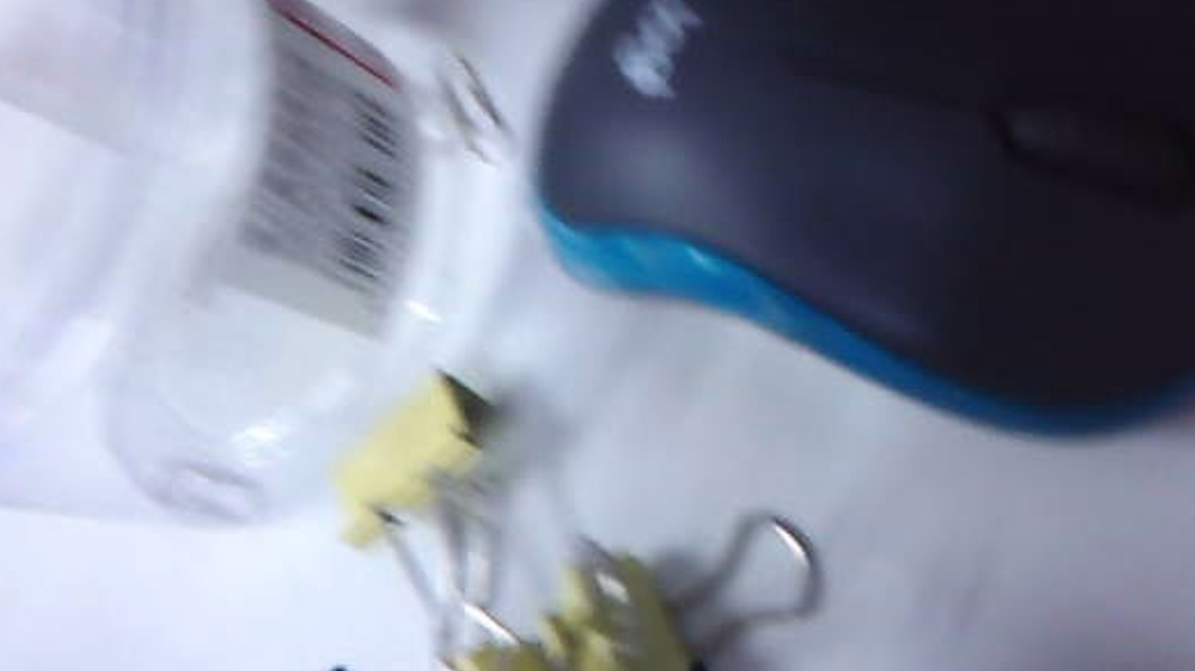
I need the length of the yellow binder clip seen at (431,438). That's around 1.1 inches.
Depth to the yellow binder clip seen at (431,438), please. Somewhere near 6.2 inches.
